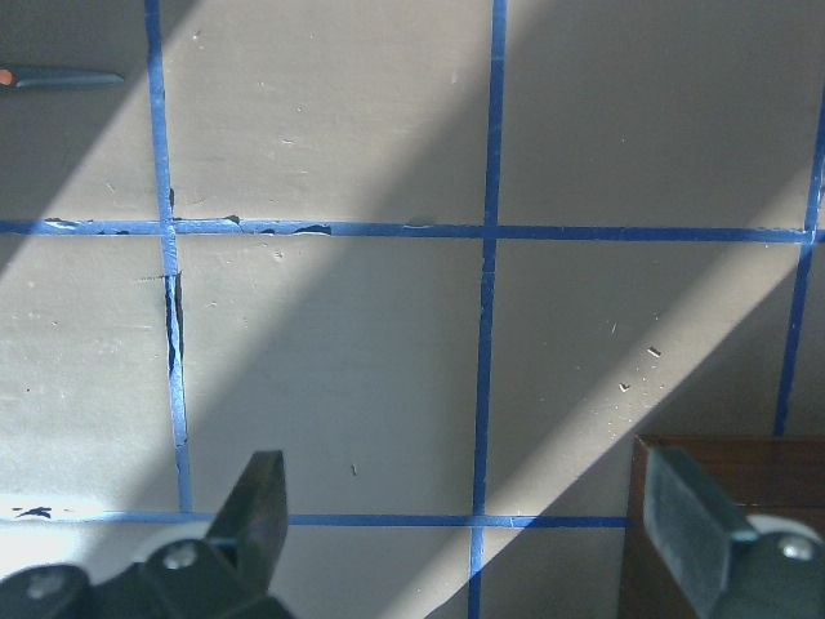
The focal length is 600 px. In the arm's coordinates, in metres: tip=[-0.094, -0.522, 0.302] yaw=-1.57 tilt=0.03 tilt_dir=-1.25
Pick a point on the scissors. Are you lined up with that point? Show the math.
Scissors: at (16, 76)
Where the gripper would land: (436, 281)
Gap right in the picture ~ -0.292 m
Gap up in the picture ~ 0.151 m
Picture right, in the arm's axes = (cos(yaw), sin(yaw)) = (cos(-1.57), sin(-1.57)) = (0.001, -1.000)
Picture up, in the arm's axes = (-sin(yaw), cos(yaw)) = (1.000, 0.001)
Move = gap right * picture right + gap up * picture up = -0.292 * (0.001, -1.000) + 0.151 * (1.000, 0.001) = (0.151, 0.292) m
New position = tip + move = (-0.094, -0.522) + (0.151, 0.292) = (0.057, -0.230) m
Length of the move = sqrt(0.151**2 + 0.292**2) = 0.329 m
Lined up (within 0.02 m)? 0.329 >= 0.02, so no
